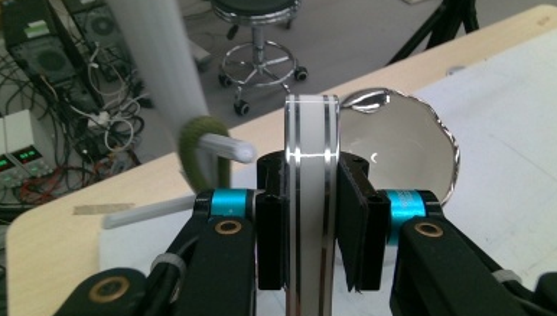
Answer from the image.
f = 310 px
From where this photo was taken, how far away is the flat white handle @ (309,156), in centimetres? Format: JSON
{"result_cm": 8.6}
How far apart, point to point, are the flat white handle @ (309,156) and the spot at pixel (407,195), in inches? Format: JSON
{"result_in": 1.1}
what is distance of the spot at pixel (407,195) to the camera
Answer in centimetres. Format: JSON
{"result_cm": 8.0}
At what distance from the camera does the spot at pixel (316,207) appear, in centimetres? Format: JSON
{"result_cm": 8.7}
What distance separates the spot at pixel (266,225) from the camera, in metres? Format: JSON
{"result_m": 0.080}
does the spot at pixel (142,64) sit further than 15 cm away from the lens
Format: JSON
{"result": false}
